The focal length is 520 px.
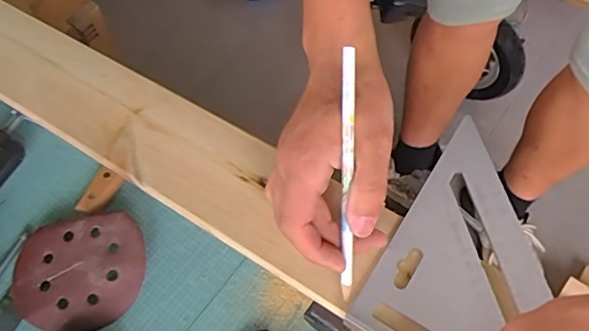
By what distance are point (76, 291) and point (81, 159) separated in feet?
0.49

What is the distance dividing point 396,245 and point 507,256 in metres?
0.07

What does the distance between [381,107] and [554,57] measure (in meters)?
1.07

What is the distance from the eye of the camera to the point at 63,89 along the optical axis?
1.495 ft

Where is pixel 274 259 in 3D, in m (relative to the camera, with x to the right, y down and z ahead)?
(-0.014, 0.066, 0.368)

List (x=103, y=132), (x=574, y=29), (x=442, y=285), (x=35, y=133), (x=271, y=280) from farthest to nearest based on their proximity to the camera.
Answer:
1. (x=574, y=29)
2. (x=35, y=133)
3. (x=271, y=280)
4. (x=103, y=132)
5. (x=442, y=285)

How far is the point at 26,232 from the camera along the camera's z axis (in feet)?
1.63

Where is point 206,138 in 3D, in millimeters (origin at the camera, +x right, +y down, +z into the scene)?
(-71, -22, 423)

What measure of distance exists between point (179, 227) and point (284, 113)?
797mm

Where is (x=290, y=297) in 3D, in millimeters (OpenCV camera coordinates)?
(-4, 116, 466)

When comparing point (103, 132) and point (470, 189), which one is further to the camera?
point (103, 132)

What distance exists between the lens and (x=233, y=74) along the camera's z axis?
131.7 cm

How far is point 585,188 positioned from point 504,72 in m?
0.36

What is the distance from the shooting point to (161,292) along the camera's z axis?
473 mm

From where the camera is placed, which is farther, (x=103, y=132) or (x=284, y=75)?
(x=284, y=75)

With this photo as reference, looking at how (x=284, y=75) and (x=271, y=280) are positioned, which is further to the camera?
(x=284, y=75)

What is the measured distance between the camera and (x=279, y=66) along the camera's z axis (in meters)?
1.32

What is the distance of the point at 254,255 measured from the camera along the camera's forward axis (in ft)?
1.22

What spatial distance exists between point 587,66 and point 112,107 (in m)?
0.54

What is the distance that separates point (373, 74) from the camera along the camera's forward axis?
34.2cm

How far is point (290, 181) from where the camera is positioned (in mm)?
325

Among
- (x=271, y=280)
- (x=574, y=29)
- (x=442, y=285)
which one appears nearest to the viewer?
(x=442, y=285)

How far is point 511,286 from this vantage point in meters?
0.35
